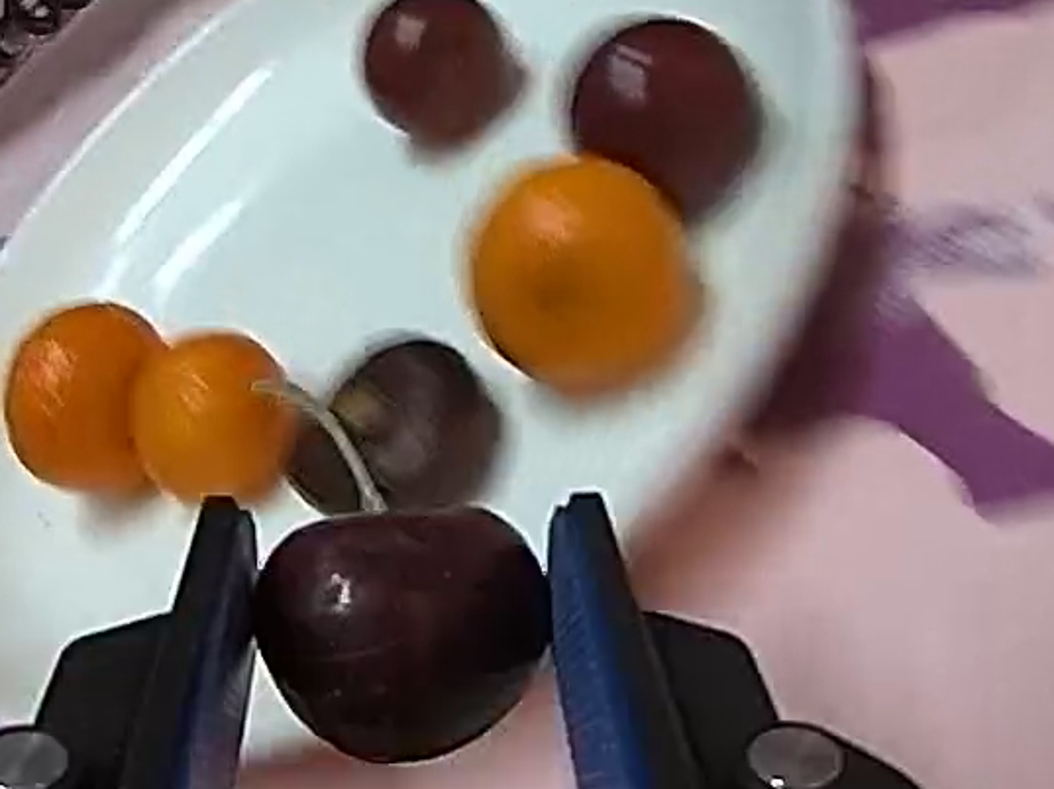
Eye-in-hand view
The orange located at [585, 297] has a width of 3.9 cm.
The distance from the white plate located at [248, 191] to the orange located at [585, 297] is 16.8 cm.
